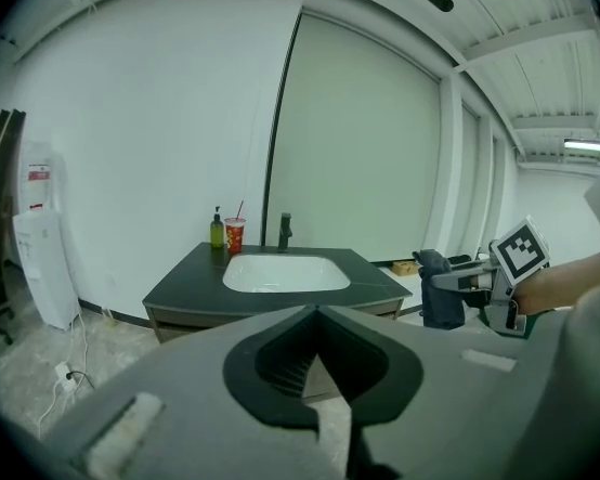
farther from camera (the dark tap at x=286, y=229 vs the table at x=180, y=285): the dark tap
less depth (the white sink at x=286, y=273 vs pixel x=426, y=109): the white sink at x=286, y=273
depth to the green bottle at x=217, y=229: 0.635 m
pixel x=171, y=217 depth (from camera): 0.733 m
